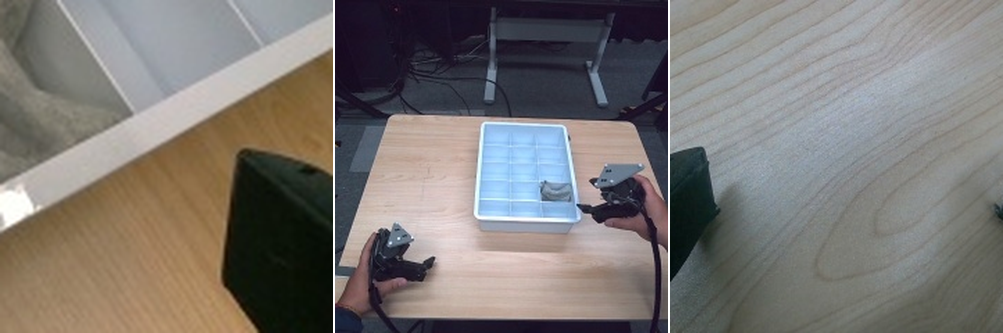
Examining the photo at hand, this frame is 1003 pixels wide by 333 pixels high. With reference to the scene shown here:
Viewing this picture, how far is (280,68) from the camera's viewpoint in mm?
195

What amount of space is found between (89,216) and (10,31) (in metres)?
0.08

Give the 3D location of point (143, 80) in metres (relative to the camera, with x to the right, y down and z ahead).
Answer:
(-0.010, -0.035, 0.274)

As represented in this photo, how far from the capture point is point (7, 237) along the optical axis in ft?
0.73

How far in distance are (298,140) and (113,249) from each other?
0.10 metres

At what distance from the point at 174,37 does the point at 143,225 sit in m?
0.07

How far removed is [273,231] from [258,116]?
20.9cm

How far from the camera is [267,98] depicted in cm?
30.6

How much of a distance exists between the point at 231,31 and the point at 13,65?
89mm

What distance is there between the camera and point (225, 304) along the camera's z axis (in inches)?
10.10

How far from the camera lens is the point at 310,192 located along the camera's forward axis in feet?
0.30

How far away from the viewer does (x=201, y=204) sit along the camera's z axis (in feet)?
0.88

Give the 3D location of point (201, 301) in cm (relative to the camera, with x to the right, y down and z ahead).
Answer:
(1.1, 4.9, 25.2)

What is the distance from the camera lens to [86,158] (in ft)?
0.50

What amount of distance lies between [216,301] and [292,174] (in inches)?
6.59

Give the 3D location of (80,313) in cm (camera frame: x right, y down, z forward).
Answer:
(-2.9, 5.0, 22.7)

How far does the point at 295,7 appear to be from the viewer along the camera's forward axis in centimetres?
28.9

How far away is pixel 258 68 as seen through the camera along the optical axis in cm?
19.1
